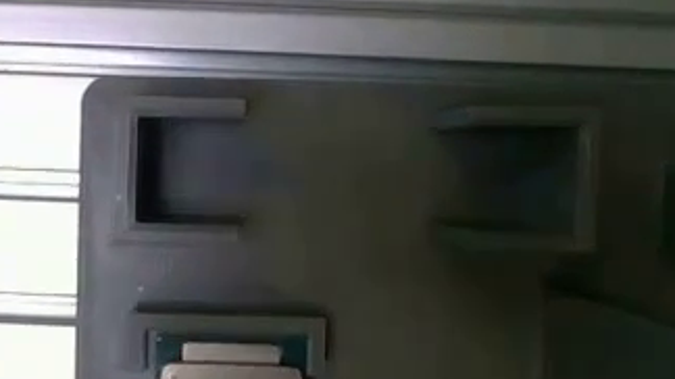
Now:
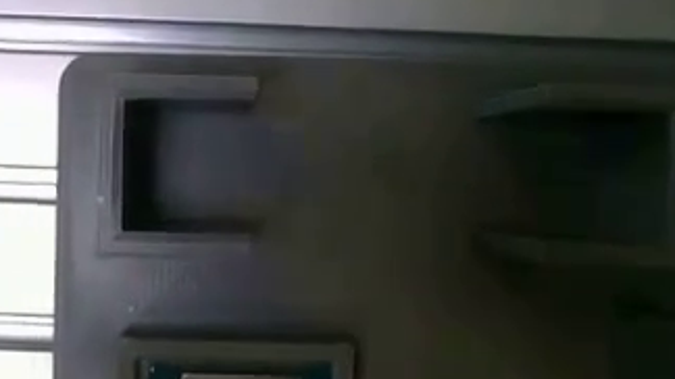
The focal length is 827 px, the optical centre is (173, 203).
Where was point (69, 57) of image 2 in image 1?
[89, 78]
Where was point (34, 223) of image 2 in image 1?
[60, 217]
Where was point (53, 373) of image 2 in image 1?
[75, 344]
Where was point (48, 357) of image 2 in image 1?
[72, 330]
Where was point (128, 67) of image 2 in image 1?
[139, 90]
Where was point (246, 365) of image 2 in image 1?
[237, 335]
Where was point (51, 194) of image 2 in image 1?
[74, 193]
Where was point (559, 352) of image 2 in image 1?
[498, 325]
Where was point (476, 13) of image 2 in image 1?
[428, 41]
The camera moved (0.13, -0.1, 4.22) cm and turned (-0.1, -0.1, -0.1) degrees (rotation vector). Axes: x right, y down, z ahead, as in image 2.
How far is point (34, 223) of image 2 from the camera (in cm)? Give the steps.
Same point in image 1: (60, 217)
Lens distortion: small
Without the rotation = (60, 217) rotated by (0.1, 0.1, 0.1) degrees = (61, 215)
Disparity in x = 61 - 34 = 27 px
Pixels from centre = 61 - 173 = -112 px
Depth = (focal length * move right - pixels from centre * move ahead) / disparity = (827 * 0.13 - (-112) * 4.22) / 27 = (107.51 - (-472.64)) / 27 = 580.15 / 27 = 21.5 cm
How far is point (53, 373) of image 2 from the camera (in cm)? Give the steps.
Same point in image 1: (75, 344)
Lens distortion: small
Without the rotation = (75, 344) rotated by (0.1, 0.1, 0.1) degrees = (76, 342)
Disparity in y = 342 - 373 = -31 px
Pixels from centre = 342 - 203 = 139 px
Depth = (focal length * move down - pixels from centre * move ahead) / disparity = (827 * (-0.1) - 139 * 4.22) / (-31) = (-82.7 - 586.58) / (-31) = -669.28 / (-31) = 21.6 cm
